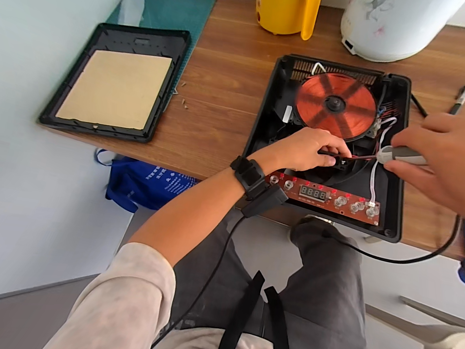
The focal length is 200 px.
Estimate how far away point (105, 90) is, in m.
0.495
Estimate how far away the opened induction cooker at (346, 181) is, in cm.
40.0
